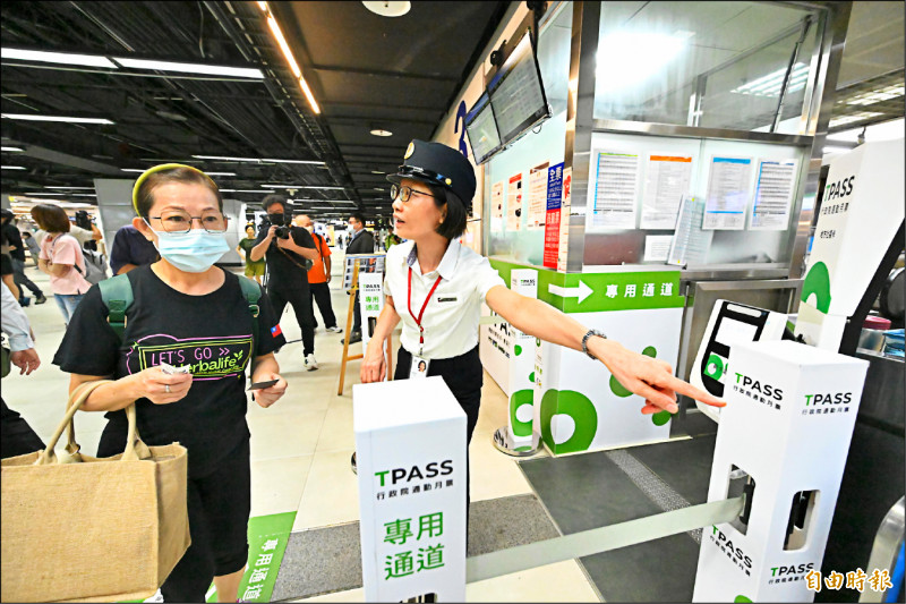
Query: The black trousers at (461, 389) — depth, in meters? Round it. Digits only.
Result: 1.29
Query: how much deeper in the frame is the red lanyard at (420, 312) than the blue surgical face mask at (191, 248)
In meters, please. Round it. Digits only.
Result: 0.33
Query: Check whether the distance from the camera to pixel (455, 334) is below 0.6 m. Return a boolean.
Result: False
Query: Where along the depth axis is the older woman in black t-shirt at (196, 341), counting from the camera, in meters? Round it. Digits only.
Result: 0.96
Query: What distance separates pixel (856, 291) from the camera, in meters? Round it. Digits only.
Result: 0.92
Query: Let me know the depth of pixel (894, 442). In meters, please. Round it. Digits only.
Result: 0.99
